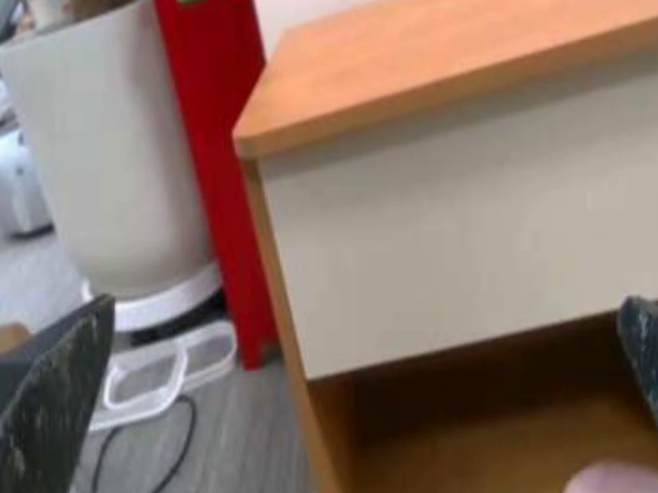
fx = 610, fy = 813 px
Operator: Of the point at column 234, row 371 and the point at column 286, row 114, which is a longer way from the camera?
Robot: point at column 234, row 371
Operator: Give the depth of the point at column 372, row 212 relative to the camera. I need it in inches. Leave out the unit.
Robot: 17.4
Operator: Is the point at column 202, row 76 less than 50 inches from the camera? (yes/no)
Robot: yes
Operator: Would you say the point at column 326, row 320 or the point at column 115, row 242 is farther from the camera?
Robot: point at column 115, row 242
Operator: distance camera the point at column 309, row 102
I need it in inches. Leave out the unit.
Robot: 17.2
